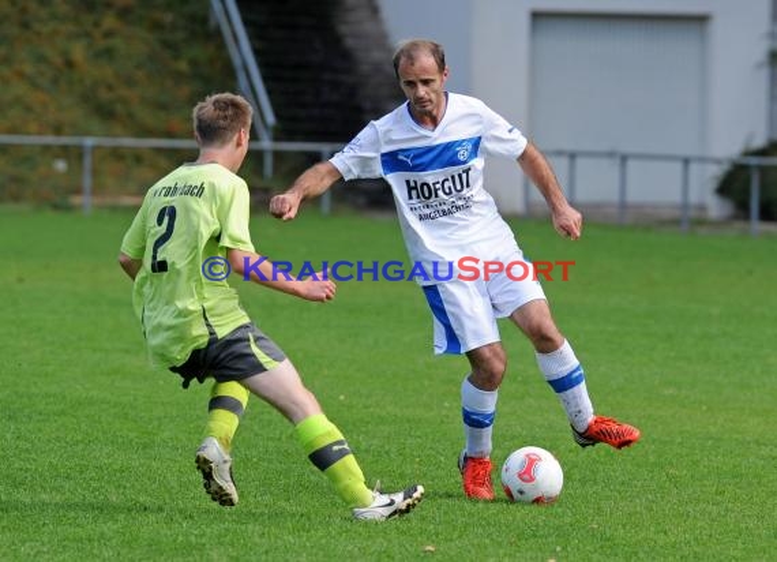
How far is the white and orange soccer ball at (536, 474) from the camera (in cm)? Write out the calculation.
Edges: (500, 474), (563, 474)
Real span ≈ 26.7 cm
Span in pixels = 563 − 500 = 63 px
Focal length ≈ 3440 px
Depth = focal length × real span ÷ span in pixels = 3440 × 26.7 ÷ 63 = 1457.9 cm
